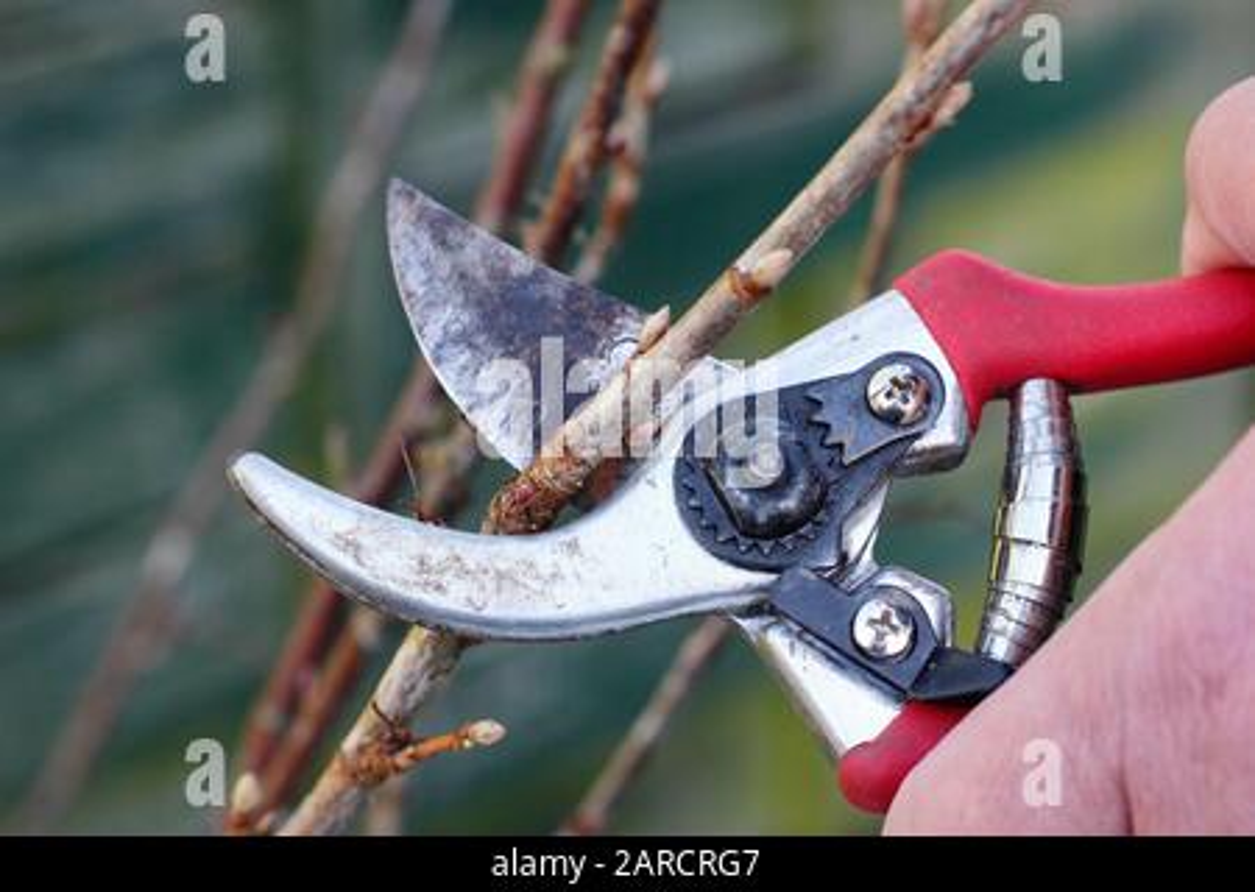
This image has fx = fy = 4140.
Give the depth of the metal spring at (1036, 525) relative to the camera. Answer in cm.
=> Around 53.1 cm.
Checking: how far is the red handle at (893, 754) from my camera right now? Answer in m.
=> 0.525 m.
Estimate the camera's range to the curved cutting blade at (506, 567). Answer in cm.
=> It's 51.8 cm away.
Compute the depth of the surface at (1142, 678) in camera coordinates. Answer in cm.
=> 49.5 cm from the camera.
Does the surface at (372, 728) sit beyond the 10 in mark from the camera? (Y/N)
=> Y
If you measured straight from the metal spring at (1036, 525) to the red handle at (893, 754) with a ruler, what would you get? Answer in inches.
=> About 1.4 in, straight-line.
